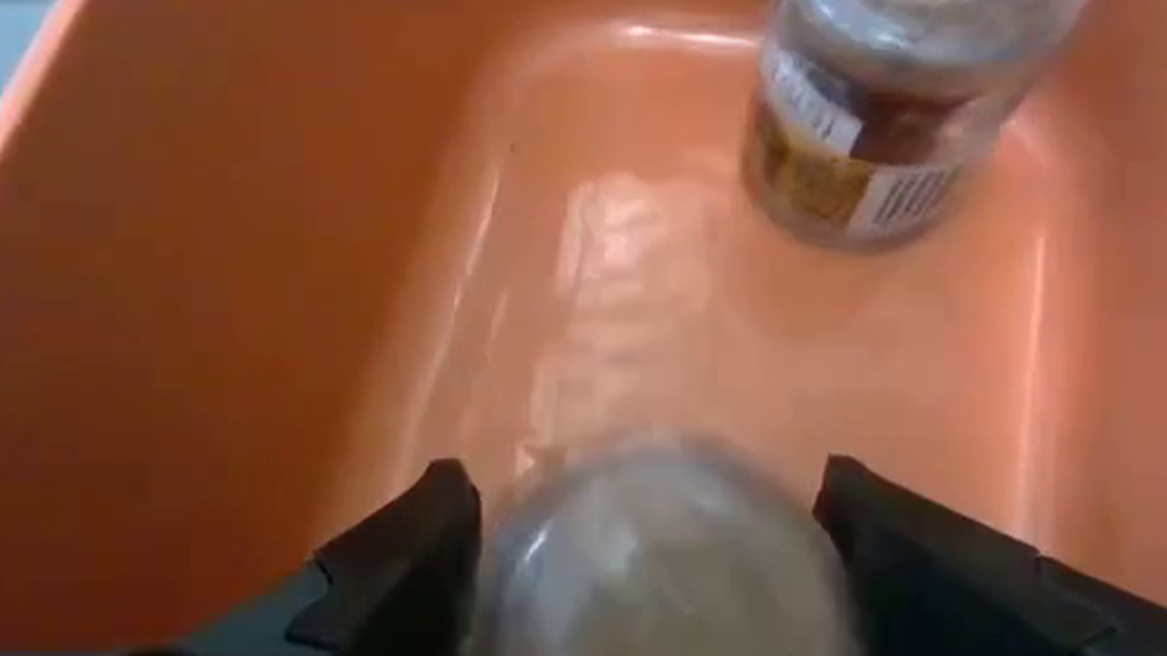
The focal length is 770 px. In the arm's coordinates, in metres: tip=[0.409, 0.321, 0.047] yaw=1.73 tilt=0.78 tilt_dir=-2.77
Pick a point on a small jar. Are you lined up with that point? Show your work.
Small jar: at (662, 607)
Going straight down, the gripper lands at: (644, 502)
Error right in the picture ≈ 0.004 m
Error up in the picture ≈ -0.016 m
Picture right, in the arm's axes = (cos(yaw), sin(yaw)) = (cos(1.73), sin(1.73)) = (-0.159, 0.987)
Picture up, in the arm's axes = (-sin(yaw), cos(yaw)) = (-0.987, -0.159)
Move = error right × picture right + error up × picture up = 0.004 × (-0.159, 0.987) + (-0.016) × (-0.987, -0.159) = (0.015, 0.006) m
Goal = tip + move = (0.409, 0.321) + (0.015, 0.006) = (0.424, 0.327) m
Length of the move = √(0.015² + 0.006²) = 0.016 m
Lined up (within 0.02 m)? 0.016 < 0.02, so yes
